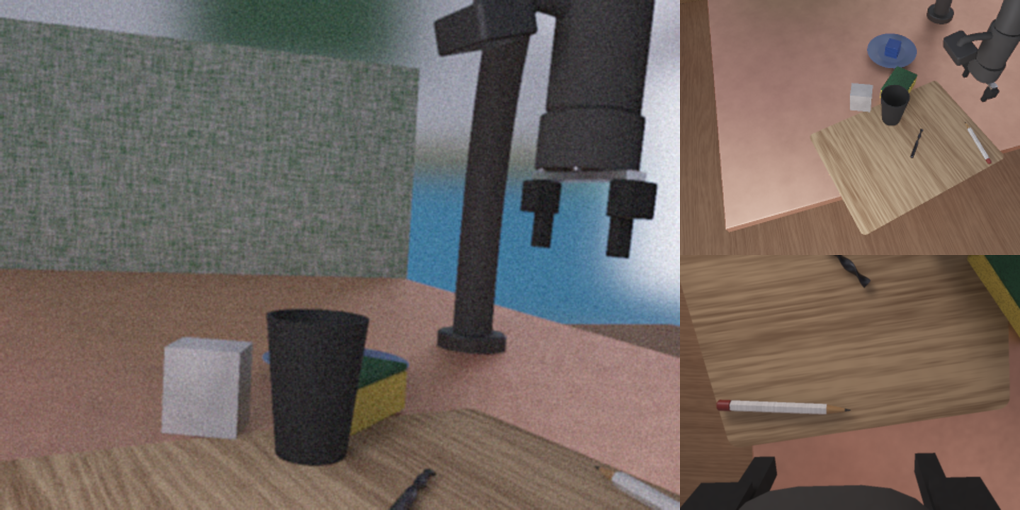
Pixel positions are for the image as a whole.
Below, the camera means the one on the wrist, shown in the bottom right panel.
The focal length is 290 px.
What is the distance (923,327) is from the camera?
268 mm

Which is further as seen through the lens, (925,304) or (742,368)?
(742,368)

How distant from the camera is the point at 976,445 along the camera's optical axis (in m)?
0.299

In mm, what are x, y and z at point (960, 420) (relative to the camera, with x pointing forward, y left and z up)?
(292, -113, -40)

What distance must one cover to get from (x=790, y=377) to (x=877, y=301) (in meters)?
0.110

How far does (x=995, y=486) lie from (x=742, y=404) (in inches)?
11.02

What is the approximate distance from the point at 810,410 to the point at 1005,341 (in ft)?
0.650

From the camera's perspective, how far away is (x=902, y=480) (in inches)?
12.29

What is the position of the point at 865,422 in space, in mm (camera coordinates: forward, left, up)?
(295, -16, -41)

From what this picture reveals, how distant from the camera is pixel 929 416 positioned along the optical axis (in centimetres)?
29.1

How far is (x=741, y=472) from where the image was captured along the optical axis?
1.096 meters

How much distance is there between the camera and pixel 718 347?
0.918ft

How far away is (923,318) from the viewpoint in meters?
0.266

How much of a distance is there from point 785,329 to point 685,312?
2.748 feet

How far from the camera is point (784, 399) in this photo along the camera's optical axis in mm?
292
